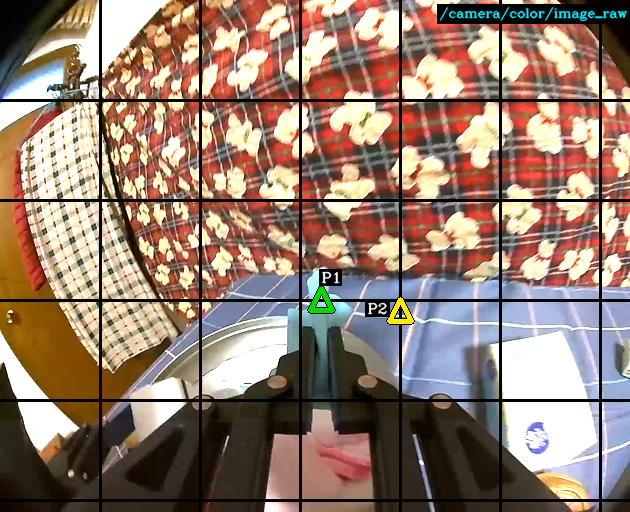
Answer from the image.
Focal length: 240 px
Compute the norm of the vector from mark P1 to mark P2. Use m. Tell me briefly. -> Best guess: 0.229 m.
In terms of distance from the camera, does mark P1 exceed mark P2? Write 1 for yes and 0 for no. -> 0
